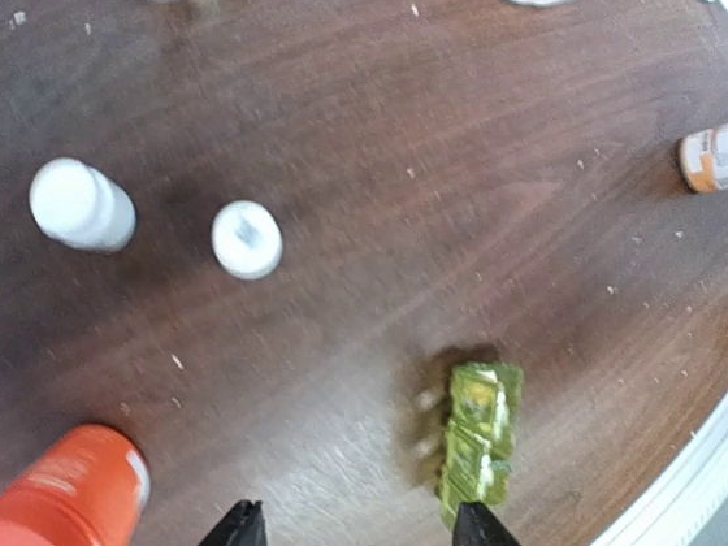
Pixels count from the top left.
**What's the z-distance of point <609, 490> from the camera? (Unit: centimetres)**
27.7 cm from the camera.

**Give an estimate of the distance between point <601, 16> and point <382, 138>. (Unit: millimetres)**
approx 247 mm

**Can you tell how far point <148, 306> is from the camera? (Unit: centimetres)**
Its depth is about 20.2 cm.

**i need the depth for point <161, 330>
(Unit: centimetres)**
Roughly 20.3 cm.

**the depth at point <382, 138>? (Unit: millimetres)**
I'd estimate 237 mm.

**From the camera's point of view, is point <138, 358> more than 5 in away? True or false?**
true

